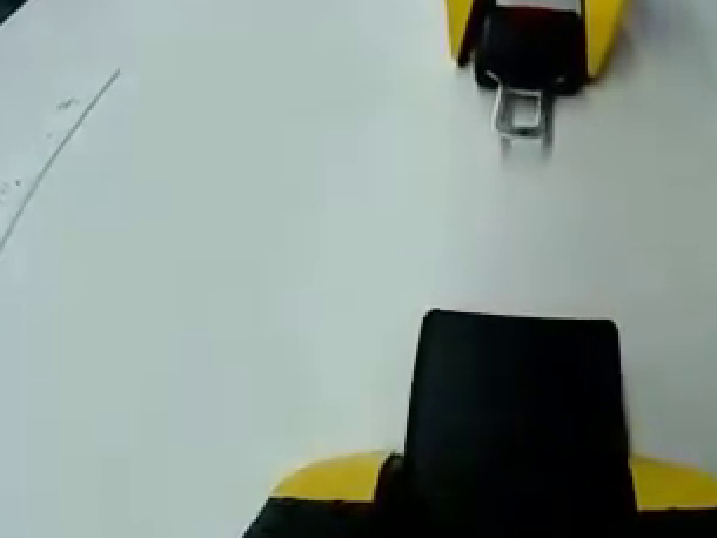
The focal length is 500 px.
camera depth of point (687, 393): 12 cm.
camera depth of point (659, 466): 9 cm.
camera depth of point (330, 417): 15 cm.
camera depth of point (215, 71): 29 cm.
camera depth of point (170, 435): 15 cm.
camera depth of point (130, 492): 15 cm.
